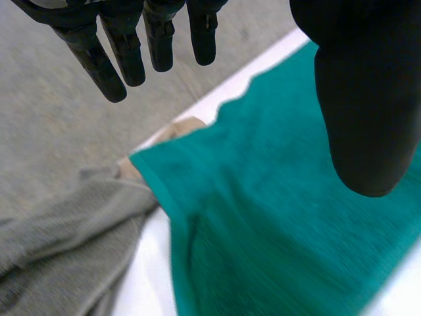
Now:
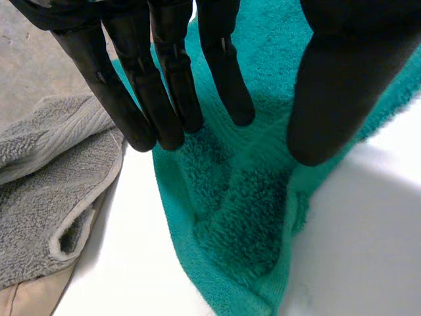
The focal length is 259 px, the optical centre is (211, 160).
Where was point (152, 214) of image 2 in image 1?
[156, 303]
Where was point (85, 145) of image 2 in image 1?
[112, 228]
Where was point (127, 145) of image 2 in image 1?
[144, 231]
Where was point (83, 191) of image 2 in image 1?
[104, 272]
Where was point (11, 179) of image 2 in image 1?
[51, 253]
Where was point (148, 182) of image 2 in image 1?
[157, 272]
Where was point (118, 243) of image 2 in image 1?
out of view
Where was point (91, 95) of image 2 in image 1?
[124, 183]
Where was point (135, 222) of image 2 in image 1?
[141, 307]
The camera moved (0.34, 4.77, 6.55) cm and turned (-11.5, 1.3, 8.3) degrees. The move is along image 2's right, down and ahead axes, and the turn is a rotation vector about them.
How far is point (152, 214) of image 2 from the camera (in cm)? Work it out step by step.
In image 1: (156, 303)
Lens distortion: small
Without the rotation = (156, 303) rotated by (11.5, -1.3, -8.3) degrees = (171, 248)
Shift in y = 248 - 214 = 34 px
Pixels from centre = 248 - 160 = 88 px
Depth = (focal length * move down - pixels from centre * move ahead) / shift = (259 * 4.77 - 88 * 6.55) / 34 = (1235.43 - 576.4) / 34 = 659.03 / 34 = 19.4 cm
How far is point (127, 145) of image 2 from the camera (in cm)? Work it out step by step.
In image 1: (144, 231)
Lens distortion: small
Without the rotation = (144, 231) rotated by (11.5, -1.3, -8.3) degrees = (147, 187)
Shift in y = 187 - 145 = 42 px
Pixels from centre = 187 - 160 = 27 px
Depth = (focal length * move down - pixels from centre * move ahead) / shift = (259 * 4.77 - 27 * 6.55) / 42 = (1235.43 - 176.85) / 42 = 1058.58 / 42 = 25.2 cm
